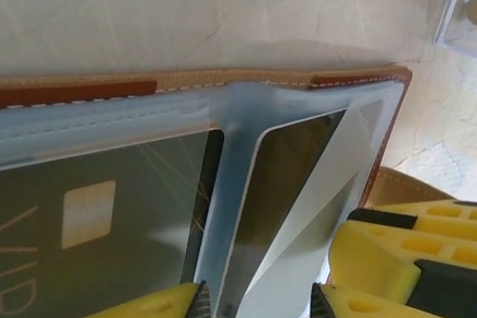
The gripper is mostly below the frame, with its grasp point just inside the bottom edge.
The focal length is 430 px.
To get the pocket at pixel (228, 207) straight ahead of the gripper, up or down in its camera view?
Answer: up
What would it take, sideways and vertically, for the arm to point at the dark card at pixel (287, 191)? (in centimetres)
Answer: right by 0.7 centimeters, up by 1.4 centimeters
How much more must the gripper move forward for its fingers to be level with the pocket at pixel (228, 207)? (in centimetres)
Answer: 1.2 centimeters
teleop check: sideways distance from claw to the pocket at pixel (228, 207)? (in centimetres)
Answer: left by 0.7 centimeters
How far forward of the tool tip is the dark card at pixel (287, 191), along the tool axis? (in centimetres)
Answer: 2.4 centimeters
